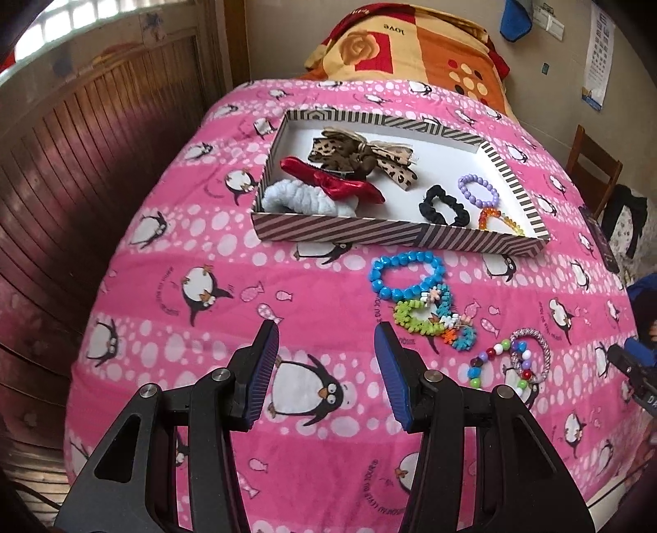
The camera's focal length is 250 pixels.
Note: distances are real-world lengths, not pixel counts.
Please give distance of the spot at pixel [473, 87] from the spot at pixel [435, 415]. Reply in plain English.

About 713 mm apart.

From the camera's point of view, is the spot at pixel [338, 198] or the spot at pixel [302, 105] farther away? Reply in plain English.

The spot at pixel [302, 105] sits farther back.

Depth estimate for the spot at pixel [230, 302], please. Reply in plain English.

Its depth is about 196 mm.

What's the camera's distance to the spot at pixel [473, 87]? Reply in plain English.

Estimated at 432 mm.

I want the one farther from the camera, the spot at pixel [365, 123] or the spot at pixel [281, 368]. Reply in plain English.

The spot at pixel [365, 123] is further away.

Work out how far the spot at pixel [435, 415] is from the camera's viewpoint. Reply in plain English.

59 mm or so.

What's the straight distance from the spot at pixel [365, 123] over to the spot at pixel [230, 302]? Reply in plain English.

The distance is about 315 mm.

